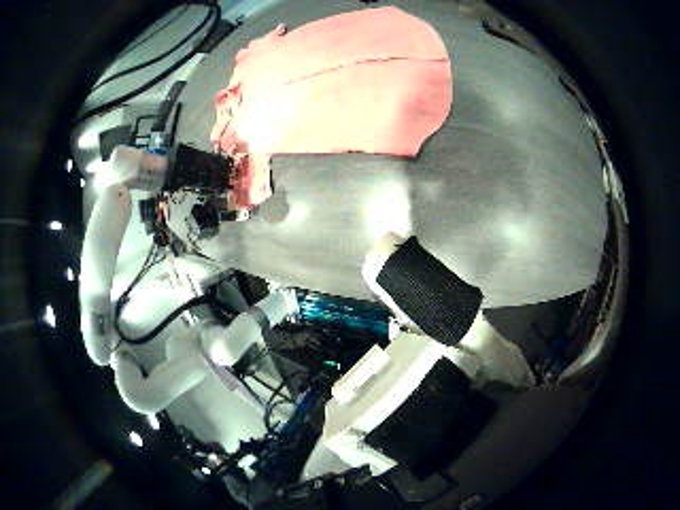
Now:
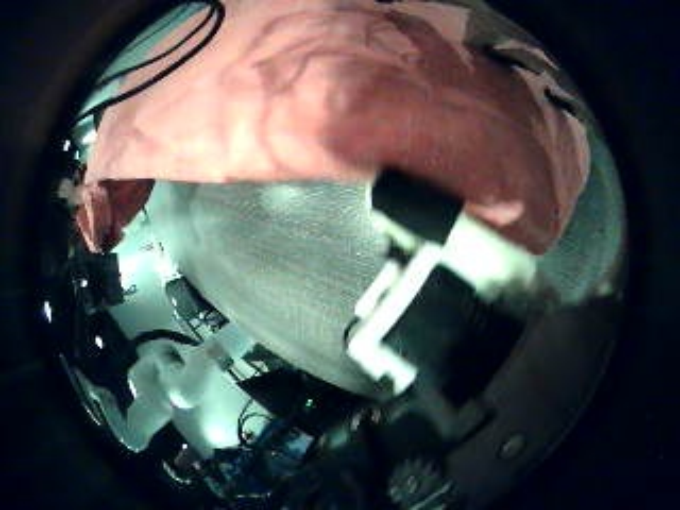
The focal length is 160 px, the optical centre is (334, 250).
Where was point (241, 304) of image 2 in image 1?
[289, 253]
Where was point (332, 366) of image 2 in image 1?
[347, 271]
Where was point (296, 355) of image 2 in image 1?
[325, 277]
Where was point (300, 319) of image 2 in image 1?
[328, 239]
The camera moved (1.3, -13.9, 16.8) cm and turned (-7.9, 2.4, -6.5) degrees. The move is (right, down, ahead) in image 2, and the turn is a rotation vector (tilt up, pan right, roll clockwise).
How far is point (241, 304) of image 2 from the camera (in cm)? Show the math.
Same point in image 1: (289, 253)
Lens distortion: too large to triangulate
Depth by eye ≈ 20.7 cm
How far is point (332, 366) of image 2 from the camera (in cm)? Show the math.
Same point in image 1: (347, 271)
Lens distortion: too large to triangulate
Depth by eye ≈ 16.5 cm
